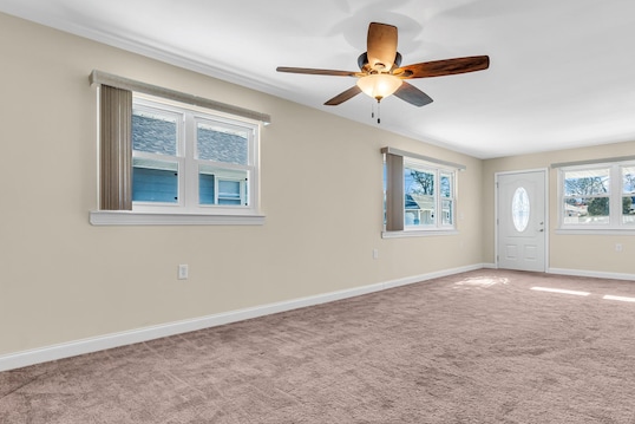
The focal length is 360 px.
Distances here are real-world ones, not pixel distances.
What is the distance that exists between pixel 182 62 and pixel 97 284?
6.68ft

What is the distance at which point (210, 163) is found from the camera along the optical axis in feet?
11.9

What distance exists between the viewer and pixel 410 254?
5877mm

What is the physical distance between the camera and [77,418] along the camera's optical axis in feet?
6.15

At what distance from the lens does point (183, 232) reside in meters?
3.39

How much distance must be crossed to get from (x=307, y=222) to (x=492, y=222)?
16.5ft

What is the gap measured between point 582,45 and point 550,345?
2457mm

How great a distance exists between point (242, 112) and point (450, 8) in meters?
2.14

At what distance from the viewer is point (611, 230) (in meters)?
6.10

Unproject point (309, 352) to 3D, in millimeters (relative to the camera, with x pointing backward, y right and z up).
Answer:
(-2777, -56, -1087)

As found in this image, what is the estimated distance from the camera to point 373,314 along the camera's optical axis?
3.91 metres

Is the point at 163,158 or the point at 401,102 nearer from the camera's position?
the point at 163,158

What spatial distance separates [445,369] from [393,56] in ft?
6.93

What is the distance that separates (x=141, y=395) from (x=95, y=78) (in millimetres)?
2313

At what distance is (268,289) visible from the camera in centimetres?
398

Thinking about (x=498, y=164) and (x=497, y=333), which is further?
(x=498, y=164)

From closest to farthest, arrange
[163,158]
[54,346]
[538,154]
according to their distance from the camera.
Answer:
[54,346] < [163,158] < [538,154]

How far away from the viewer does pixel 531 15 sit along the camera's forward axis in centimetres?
253

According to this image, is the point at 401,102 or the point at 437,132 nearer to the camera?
the point at 401,102

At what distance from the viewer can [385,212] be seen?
17.7ft

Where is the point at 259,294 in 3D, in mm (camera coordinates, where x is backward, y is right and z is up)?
(-3899, -621, -890)

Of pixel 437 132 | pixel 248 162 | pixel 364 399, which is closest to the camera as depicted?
pixel 364 399

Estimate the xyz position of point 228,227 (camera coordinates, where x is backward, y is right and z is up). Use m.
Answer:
(-3.69, -0.89, -0.16)
